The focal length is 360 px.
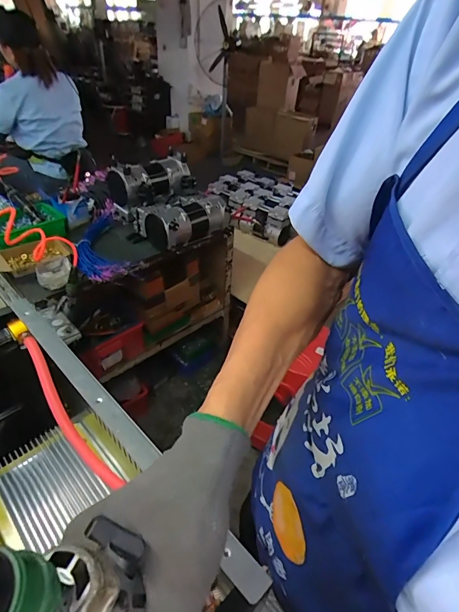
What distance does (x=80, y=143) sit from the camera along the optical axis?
6.824 ft

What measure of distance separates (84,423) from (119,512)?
496 mm

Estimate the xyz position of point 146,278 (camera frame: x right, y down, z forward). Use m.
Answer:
(-0.279, -0.092, 1.214)

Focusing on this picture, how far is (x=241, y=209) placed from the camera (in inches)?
88.09

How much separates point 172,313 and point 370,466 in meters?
1.242

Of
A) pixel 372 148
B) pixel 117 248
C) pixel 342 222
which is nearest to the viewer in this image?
pixel 372 148

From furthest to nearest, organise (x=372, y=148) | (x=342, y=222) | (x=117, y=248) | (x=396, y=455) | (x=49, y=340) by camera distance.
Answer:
1. (x=117, y=248)
2. (x=49, y=340)
3. (x=342, y=222)
4. (x=372, y=148)
5. (x=396, y=455)

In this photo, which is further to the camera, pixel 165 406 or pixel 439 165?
pixel 165 406

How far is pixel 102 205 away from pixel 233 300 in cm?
76.3

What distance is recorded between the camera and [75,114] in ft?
6.390

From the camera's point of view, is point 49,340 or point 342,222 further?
point 49,340

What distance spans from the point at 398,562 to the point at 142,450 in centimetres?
24.5

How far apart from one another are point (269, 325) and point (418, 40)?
224 millimetres

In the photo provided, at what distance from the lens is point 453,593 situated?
0.175m

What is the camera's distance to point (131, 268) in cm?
113.1

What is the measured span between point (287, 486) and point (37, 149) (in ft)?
7.152

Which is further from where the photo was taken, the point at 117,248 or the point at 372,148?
the point at 117,248

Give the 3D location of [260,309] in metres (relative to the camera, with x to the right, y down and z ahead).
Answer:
(0.028, 0.003, 0.322)

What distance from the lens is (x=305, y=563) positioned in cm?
38.7

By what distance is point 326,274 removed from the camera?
35.9 centimetres

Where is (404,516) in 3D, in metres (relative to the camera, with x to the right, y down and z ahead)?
(0.104, 0.125, 0.213)

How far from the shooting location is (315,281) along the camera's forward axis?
13.58 inches

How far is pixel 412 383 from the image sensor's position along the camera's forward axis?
22.0 centimetres
